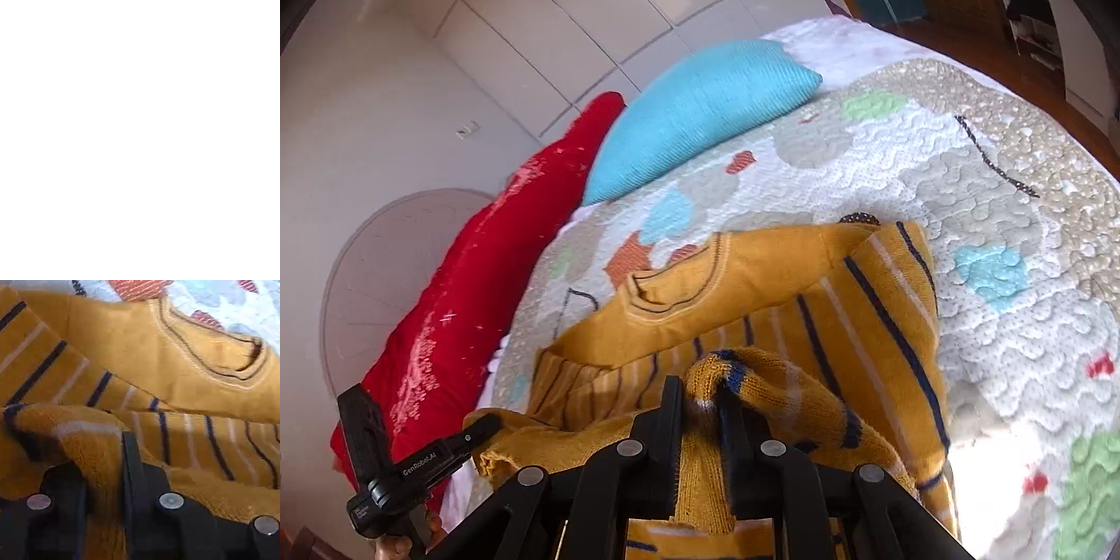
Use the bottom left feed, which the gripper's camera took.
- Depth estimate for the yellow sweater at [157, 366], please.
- Around 26.2 centimetres.
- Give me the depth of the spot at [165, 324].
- Around 28.7 centimetres.
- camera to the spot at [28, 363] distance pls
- Around 19.0 centimetres.
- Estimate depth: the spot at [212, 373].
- Around 29.0 centimetres.
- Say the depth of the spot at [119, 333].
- Around 25.5 centimetres.
